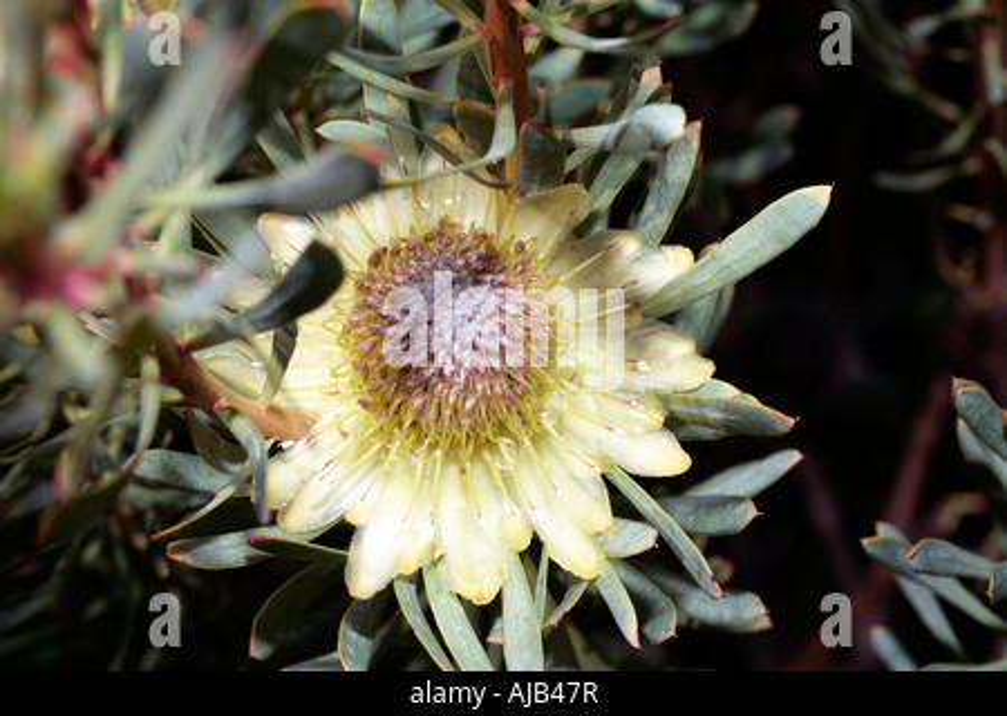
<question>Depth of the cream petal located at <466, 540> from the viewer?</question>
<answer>0.169 meters</answer>
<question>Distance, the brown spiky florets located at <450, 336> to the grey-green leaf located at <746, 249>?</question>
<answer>0.039 meters</answer>
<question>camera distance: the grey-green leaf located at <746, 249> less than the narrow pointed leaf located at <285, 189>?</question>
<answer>no</answer>
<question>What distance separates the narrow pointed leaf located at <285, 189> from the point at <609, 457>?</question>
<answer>0.063 meters</answer>
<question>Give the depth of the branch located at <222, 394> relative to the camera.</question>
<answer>0.155 meters</answer>
